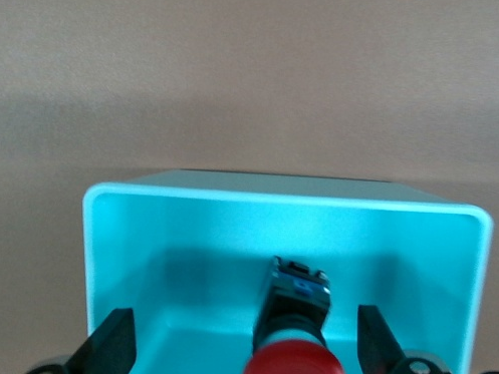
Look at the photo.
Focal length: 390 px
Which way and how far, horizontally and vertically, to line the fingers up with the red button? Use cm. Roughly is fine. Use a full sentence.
To center the red button on the tool axis, the gripper moves 2 centimeters right and 1 centimeter down.
